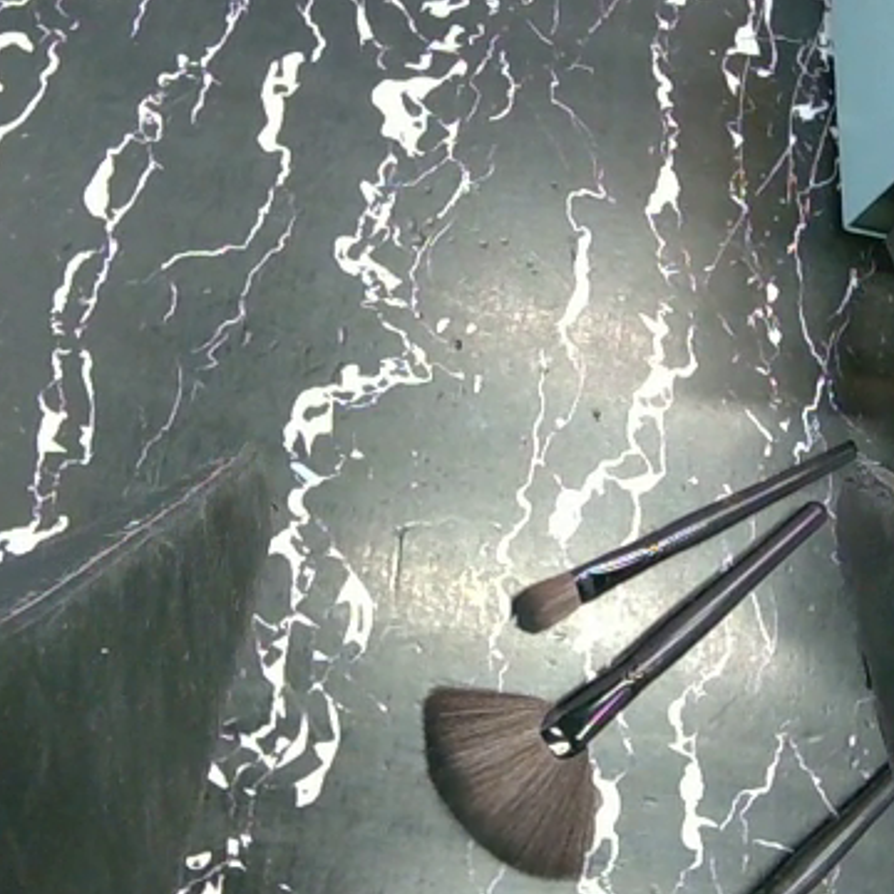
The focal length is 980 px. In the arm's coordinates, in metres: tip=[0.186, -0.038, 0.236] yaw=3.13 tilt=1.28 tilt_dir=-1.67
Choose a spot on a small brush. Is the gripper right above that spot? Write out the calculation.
Small brush: at (547, 602)
Where the gripper would land: (391, 644)
Offset right in the picture ~ 0.057 m
Offset up in the picture ~ 0.017 m
Picture right, in the arm's axes = (cos(yaw), sin(yaw)) = (cos(3.13), sin(3.13)) = (-1.000, 0.012)
Picture up, in the arm's axes = (-sin(yaw), cos(yaw)) = (-0.012, -1.000)
Move = offset right * picture right + offset up * picture up = 0.057 * (-1.000, 0.012) + 0.017 * (-0.012, -1.000) = (-0.057, -0.016) m
Target = tip + move = (0.186, -0.038) + (-0.057, -0.016) = (0.129, -0.054) m
Length of the move = sqrt((-0.057)**2 + (-0.016)**2) = 0.059 m
Lined up (within 0.02 m)? 0.059 >= 0.02, so no
